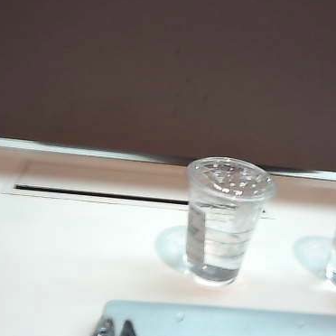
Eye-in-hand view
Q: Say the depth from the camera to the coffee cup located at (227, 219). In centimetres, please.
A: 41.7 cm.
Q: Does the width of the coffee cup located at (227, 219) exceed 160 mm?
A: No.
